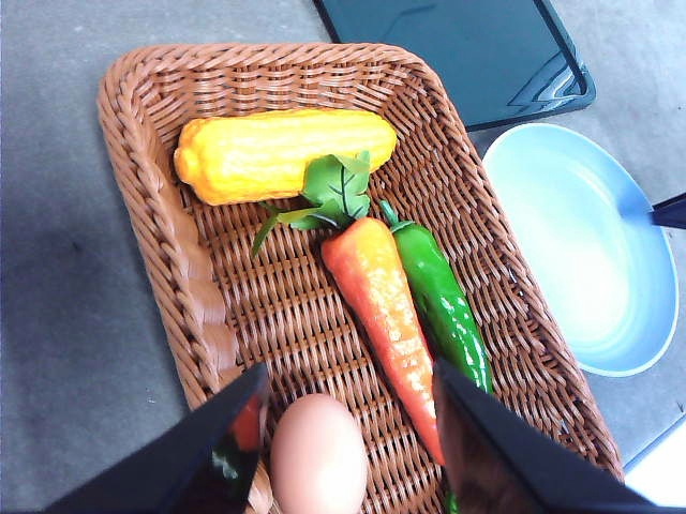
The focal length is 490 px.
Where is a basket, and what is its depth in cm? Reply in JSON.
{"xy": [237, 311], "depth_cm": 25.5}
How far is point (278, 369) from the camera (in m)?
0.25
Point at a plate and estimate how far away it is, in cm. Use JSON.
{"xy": [601, 261], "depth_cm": 40.4}
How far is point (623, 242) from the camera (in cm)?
42.2
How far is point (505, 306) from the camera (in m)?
0.29
